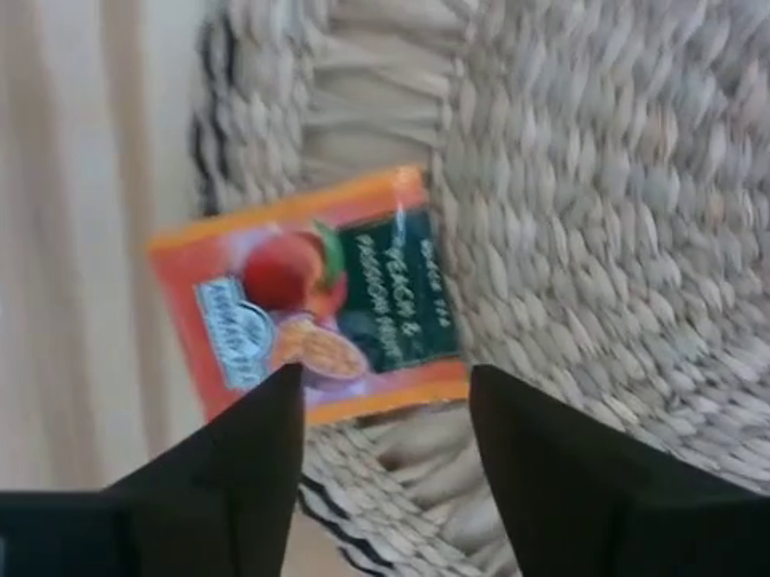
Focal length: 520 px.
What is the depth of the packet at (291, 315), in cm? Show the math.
Real size ~ 7.5 cm
Opposite edges: (181, 341), (441, 280)
Size in the image = sqrt((441 - 181)**2 + (341 - 280)**2) = 267 px
Depth = focal length * real size / size in the image = 520 * 7.5 / 267 = 14.6 cm
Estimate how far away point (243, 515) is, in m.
0.06
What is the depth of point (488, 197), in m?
0.14
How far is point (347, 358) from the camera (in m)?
0.14
